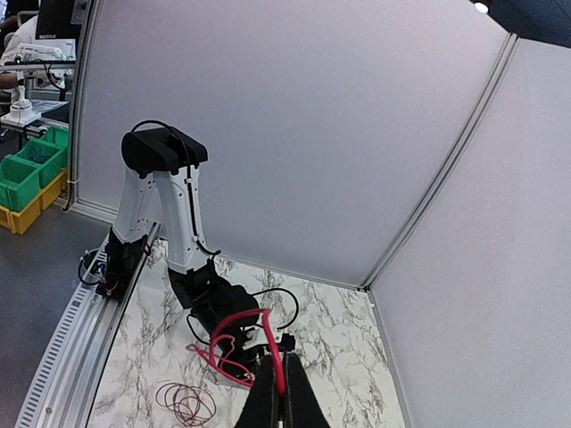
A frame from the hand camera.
which one is more distant the surface at (188, 235) or the surface at (43, 84)
Answer in a sentence.
That would be the surface at (43, 84).
depth from camera for the surface at (503, 111)
Report lengths in meters. Answer in a sentence.
Its depth is about 0.633 m.
distance from camera to the surface at (465, 19)? Report lengths in meters. Answer in a sentence.
It's about 0.588 m away.
So how far away from us is the surface at (60, 267) in this picture? Report lengths in meters. Answer in a sentence.
I'd say 0.619 m.
